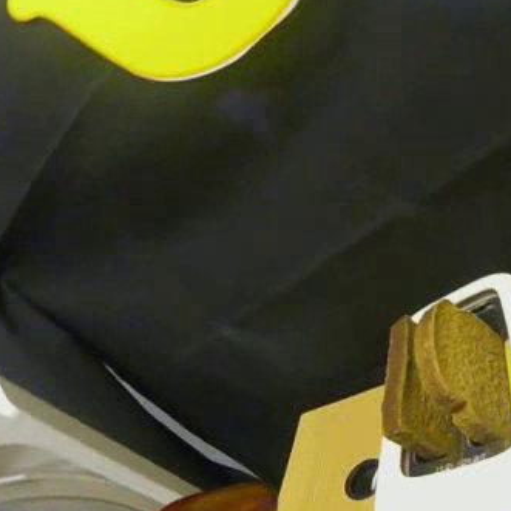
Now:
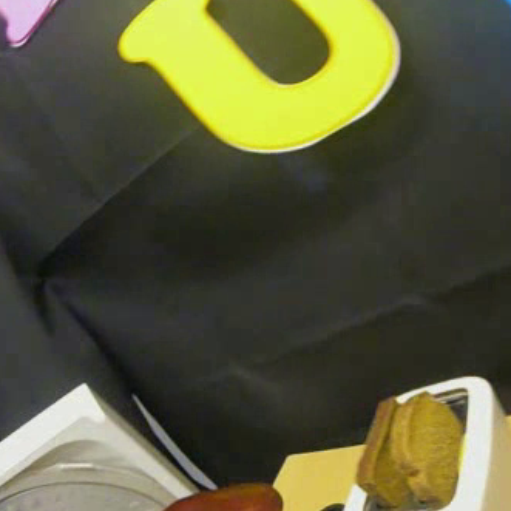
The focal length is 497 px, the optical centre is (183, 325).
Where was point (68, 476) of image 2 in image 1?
[6, 493]
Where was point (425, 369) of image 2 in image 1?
[433, 286]
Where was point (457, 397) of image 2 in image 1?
[485, 302]
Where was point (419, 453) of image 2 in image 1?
[457, 379]
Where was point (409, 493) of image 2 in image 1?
[457, 434]
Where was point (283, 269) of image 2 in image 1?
[243, 208]
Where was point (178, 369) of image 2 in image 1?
[159, 345]
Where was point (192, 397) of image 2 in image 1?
[182, 373]
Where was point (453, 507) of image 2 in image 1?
out of view
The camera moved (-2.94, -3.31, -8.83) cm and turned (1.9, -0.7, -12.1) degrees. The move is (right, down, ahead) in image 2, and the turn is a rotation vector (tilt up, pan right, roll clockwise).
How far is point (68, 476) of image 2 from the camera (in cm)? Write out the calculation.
Match in image 1: (6, 493)
Lens distortion: too large to triangulate
Depth by eye ~ 31.4 cm
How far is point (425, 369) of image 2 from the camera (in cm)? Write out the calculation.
Match in image 1: (433, 286)
Lens distortion: too large to triangulate
Depth by eye ~ 62.3 cm
